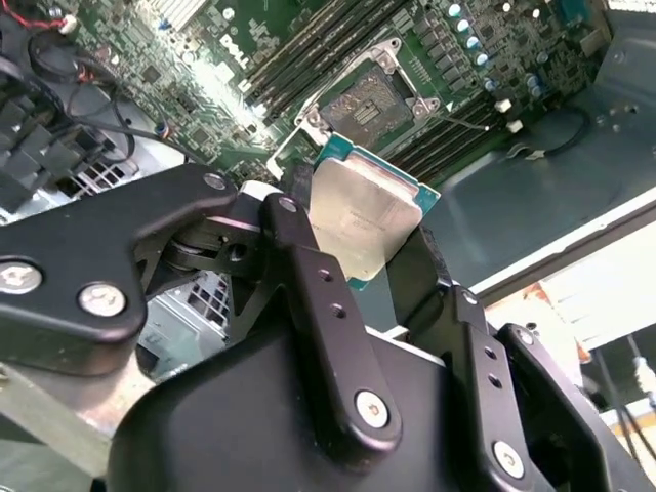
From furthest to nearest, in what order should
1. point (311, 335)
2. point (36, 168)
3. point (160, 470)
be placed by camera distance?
1. point (36, 168)
2. point (311, 335)
3. point (160, 470)

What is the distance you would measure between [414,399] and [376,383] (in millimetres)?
16

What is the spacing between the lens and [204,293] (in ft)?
1.225

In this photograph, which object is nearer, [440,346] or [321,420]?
[321,420]

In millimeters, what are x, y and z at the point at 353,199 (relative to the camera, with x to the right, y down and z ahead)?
(9, -16, 142)

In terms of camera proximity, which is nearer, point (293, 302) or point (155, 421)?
point (155, 421)

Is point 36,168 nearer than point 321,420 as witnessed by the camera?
No

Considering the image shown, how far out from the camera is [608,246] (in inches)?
8.49

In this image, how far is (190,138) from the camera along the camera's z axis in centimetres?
34.7

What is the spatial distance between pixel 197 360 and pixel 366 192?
0.956 ft

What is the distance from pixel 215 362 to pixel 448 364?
55 mm

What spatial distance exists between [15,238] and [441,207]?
0.312 m

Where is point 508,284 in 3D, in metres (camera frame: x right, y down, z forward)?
(0.105, 0.023, 0.233)

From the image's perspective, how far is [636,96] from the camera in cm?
23.2

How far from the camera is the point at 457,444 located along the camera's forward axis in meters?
0.072

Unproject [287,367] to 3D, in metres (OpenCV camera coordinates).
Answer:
(-0.007, 0.021, 0.070)

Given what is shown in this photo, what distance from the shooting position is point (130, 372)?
65 millimetres

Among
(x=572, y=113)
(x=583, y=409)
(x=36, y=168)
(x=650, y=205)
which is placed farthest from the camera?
(x=572, y=113)

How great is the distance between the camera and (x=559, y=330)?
449 mm

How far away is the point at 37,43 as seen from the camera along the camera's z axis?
0.302 meters

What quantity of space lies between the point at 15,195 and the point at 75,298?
11.62 inches

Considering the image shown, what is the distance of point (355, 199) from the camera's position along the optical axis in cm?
14.2

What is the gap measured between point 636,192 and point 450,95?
15.7cm
